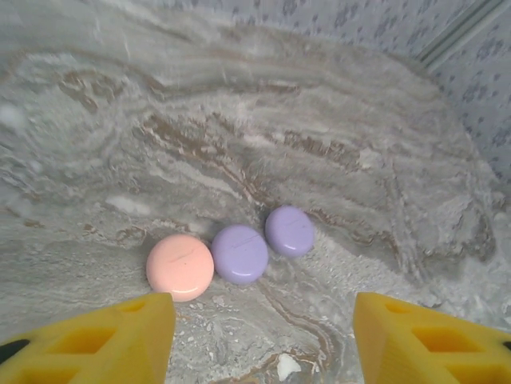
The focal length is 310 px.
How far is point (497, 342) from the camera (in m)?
0.063
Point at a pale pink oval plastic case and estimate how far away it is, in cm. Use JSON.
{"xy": [180, 268], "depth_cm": 22.6}
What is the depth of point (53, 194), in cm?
22.6
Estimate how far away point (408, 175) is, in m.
0.459
